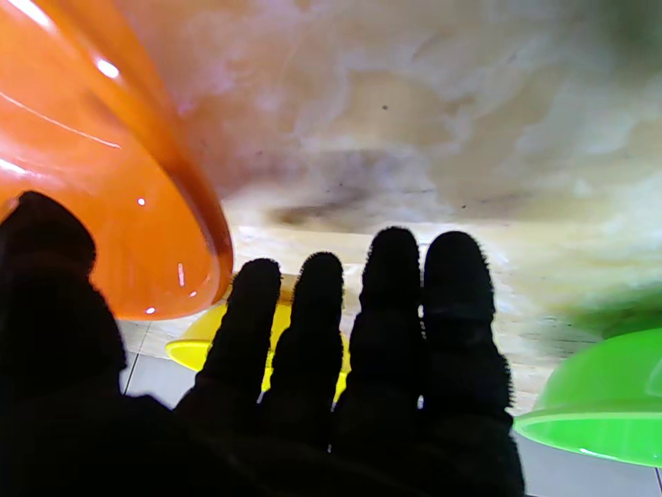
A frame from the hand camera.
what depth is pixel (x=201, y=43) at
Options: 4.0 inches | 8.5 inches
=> 4.0 inches
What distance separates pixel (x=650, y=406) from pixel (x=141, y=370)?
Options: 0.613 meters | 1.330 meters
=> 0.613 meters
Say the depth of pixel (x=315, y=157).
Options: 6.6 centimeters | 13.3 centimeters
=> 13.3 centimeters
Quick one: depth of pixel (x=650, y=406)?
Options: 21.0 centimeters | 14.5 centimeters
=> 14.5 centimeters
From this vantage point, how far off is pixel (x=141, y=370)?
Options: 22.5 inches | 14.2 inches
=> 22.5 inches
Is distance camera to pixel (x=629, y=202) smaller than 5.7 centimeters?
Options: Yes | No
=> No
